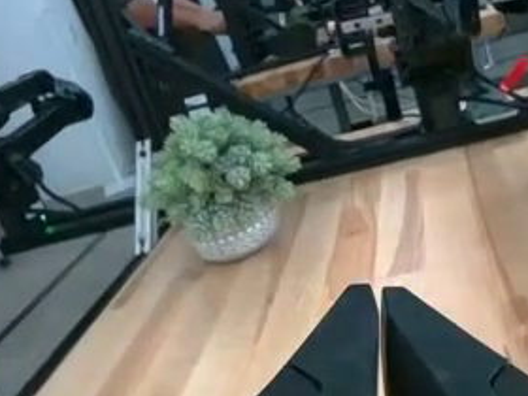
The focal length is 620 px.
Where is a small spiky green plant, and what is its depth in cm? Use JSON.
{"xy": [225, 161], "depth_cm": 56.2}
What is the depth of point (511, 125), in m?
0.727
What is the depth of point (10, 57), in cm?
394.4
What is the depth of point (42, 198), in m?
0.888
